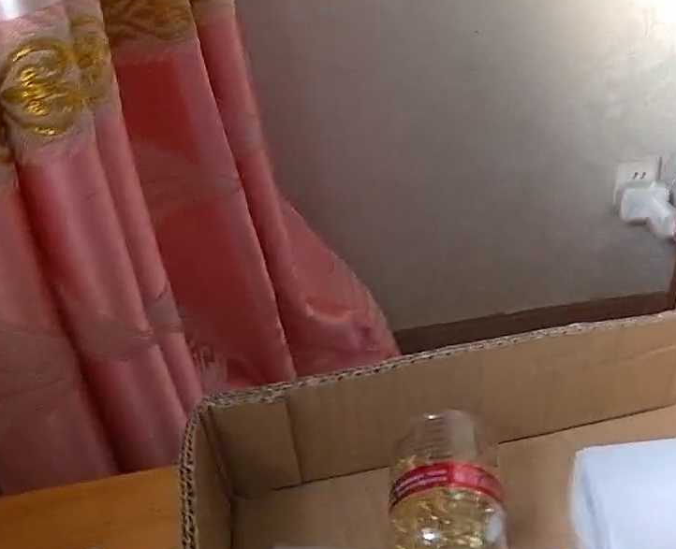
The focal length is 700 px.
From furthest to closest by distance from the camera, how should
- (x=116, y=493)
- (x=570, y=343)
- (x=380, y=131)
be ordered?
(x=380, y=131) → (x=116, y=493) → (x=570, y=343)

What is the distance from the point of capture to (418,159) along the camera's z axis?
3.327 ft

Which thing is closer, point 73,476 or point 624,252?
point 73,476

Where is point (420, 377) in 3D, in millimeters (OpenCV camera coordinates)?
(34, 42, 288)

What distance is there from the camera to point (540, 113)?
101.2 centimetres

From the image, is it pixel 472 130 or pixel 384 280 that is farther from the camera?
pixel 384 280

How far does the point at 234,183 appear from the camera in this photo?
22.91 inches

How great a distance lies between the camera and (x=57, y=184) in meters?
0.349

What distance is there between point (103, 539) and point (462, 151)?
83.9 centimetres

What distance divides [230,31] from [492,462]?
0.457m

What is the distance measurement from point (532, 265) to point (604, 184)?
18.5 cm

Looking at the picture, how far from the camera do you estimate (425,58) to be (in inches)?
36.95

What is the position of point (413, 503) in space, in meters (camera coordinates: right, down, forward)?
(0.028, 0.083, 0.244)

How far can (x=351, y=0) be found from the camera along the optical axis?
2.885 ft

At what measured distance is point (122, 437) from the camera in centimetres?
44.1

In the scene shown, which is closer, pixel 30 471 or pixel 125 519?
pixel 125 519

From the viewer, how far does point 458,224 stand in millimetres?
1084

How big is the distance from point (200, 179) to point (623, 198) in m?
0.793

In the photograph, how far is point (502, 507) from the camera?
247 mm

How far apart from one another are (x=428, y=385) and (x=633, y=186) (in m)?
0.937

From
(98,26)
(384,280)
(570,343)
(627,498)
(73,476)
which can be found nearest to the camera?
(627,498)

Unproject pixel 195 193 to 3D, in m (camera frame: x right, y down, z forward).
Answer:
(-0.117, -0.069, 0.571)

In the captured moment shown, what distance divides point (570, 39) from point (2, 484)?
920mm
